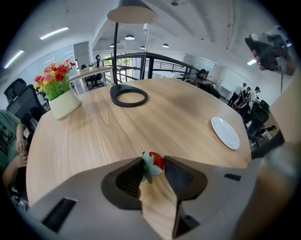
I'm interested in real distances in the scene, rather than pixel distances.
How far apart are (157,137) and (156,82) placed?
1.528ft

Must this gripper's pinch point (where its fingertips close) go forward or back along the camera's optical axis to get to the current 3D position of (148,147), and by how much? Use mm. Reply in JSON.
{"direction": "forward", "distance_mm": 32}

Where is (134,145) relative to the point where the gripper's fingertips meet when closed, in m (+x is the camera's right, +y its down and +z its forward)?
(-0.044, -0.001, 0.031)

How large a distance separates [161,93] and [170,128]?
0.745 feet

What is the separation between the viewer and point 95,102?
0.769 ft

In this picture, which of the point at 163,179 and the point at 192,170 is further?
the point at 163,179

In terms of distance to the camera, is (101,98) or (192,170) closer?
(192,170)

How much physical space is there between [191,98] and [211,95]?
38.0 centimetres

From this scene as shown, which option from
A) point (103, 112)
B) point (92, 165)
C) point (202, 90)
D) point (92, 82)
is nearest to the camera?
point (92, 165)

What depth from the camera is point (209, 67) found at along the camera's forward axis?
3.620 m

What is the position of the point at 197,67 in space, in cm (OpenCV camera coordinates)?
(356.3, -417.7, 410.3)

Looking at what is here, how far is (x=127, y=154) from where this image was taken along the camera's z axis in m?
0.126

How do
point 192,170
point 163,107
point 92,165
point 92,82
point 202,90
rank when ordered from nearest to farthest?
point 192,170
point 92,165
point 163,107
point 202,90
point 92,82

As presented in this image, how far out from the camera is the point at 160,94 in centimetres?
33.7

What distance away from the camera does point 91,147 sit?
0.120 metres

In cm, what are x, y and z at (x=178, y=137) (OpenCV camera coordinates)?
(6.6, 4.1, 16.8)

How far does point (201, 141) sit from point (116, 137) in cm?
21.4

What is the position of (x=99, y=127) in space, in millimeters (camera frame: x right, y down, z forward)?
(-133, 17, 159)

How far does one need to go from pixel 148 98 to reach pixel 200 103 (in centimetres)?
28.1

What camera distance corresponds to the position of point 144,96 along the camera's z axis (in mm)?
294

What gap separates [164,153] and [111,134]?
0.412 ft

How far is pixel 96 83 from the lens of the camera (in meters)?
2.009

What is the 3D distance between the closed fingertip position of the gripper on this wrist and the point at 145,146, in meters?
0.039

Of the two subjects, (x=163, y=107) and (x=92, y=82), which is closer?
(x=163, y=107)

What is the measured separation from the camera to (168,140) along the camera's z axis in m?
0.160

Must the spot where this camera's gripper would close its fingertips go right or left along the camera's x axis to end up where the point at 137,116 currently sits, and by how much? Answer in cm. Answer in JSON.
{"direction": "left", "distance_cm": 5.0}

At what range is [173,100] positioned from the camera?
0.996ft
